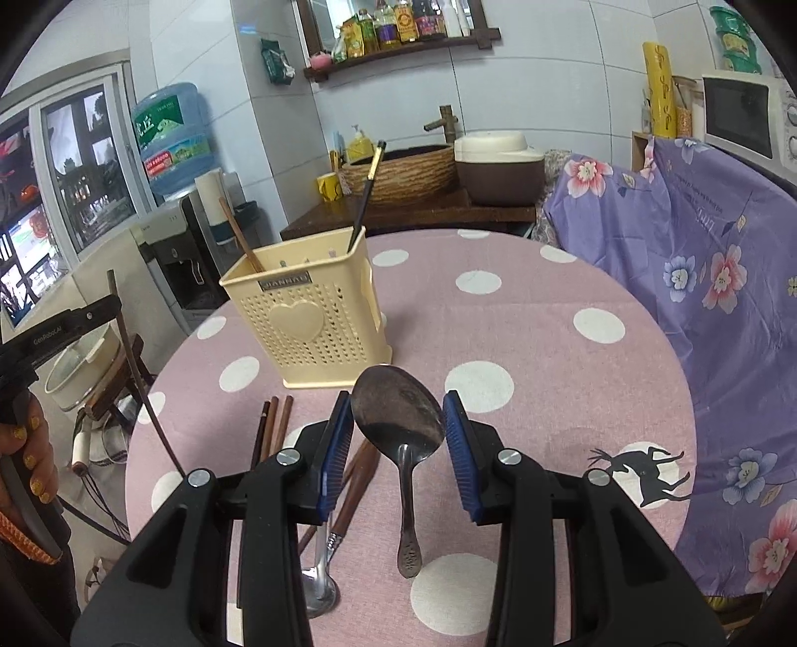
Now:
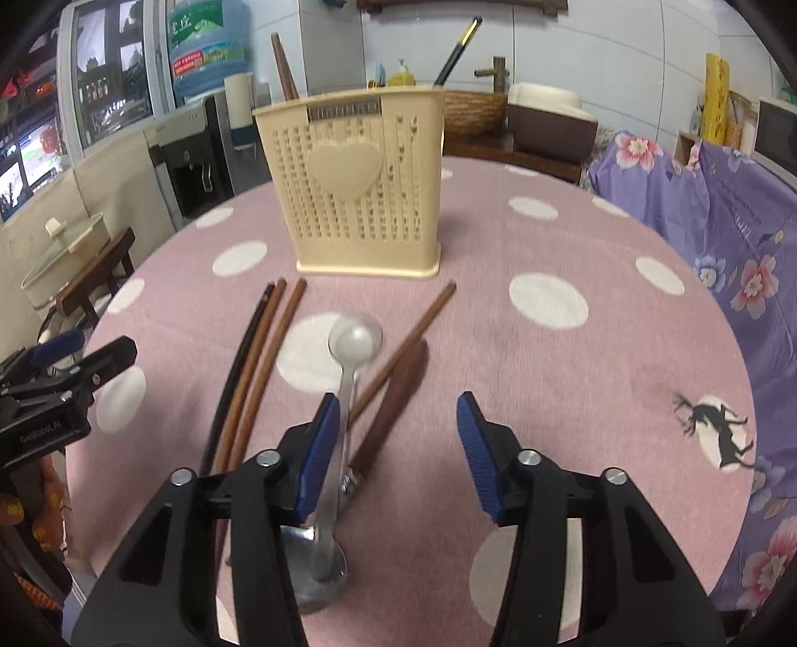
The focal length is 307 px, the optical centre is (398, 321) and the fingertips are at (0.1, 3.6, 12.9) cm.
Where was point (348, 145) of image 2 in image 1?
[295, 305]
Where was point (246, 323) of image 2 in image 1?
[254, 436]
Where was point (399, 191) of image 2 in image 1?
[341, 331]
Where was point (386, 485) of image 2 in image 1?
[356, 540]
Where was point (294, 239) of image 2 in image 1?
[276, 366]
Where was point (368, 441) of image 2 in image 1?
[342, 514]
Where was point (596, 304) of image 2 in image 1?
[522, 380]
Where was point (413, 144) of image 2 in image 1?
[341, 299]
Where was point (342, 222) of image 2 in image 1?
[307, 354]
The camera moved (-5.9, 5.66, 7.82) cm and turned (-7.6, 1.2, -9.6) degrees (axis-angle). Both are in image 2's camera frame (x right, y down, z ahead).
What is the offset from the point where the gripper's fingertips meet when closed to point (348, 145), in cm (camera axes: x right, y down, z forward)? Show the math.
Match in image 1: (295, 305)
Lens distortion: too large to triangulate
Depth by eye ≈ 18.7 cm
Right of the camera ≈ -3.5 cm
Down from the camera ≈ -12.3 cm
Offset = (right, down, depth) - fingertips = (-3.5, -12.3, 18.7) - (0.1, 3.6, 12.9) = (-3.6, -15.9, 5.8) cm
Would closing now pinch that exact spot? no
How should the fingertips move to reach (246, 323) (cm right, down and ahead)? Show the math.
Match in image 1: (254, 436)
Lens distortion: too large to triangulate
Depth by eye ≈ 23.4 cm
Right of the camera ≈ -12.7 cm
Down from the camera ≈ 0.1 cm
Offset = (right, down, depth) - fingertips = (-12.7, 0.1, 23.4) - (0.1, 3.6, 12.9) = (-12.8, -3.5, 10.5) cm
Would closing now pinch that exact spot? no
